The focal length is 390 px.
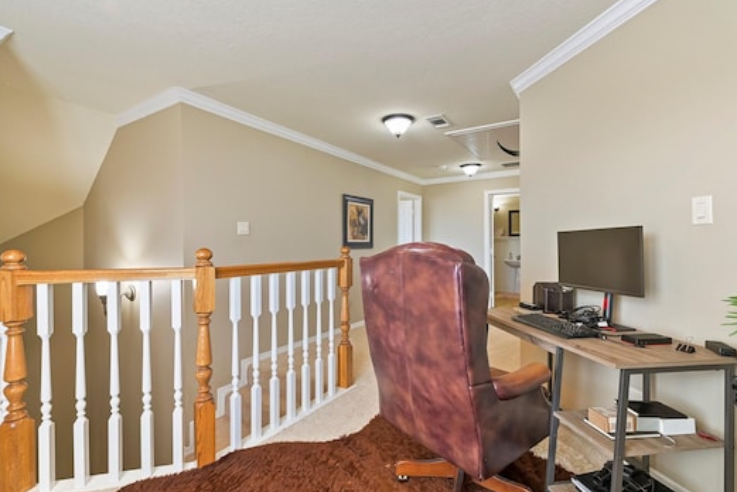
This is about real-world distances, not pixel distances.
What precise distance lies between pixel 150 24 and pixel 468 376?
2477 millimetres

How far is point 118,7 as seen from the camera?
6.66ft

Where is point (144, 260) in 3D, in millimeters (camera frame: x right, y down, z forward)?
(-2036, 133, 3548)

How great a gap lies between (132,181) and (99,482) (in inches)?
106

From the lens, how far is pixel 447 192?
269 inches

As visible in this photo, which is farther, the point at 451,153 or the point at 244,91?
the point at 451,153

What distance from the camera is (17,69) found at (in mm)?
2742

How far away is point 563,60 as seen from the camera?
2.41 m

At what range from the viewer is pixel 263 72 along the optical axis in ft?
9.17

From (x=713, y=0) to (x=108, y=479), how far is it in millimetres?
3290

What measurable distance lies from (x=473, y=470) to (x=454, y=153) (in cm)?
428

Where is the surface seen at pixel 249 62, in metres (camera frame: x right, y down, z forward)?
(-0.81, -1.26, 2.65)

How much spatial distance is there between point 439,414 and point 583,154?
1.75m

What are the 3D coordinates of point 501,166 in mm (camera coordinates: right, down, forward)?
(1986, -1194, 5700)

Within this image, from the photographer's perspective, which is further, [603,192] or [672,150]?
[603,192]

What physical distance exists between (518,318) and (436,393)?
33.3 inches

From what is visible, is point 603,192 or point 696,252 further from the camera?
point 603,192

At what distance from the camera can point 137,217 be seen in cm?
359

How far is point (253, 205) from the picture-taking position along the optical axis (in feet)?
12.5

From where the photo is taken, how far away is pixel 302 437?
222 cm

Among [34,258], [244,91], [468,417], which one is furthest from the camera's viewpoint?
[34,258]

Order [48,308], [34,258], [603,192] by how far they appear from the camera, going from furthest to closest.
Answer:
1. [34,258]
2. [603,192]
3. [48,308]

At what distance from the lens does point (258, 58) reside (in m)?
2.59
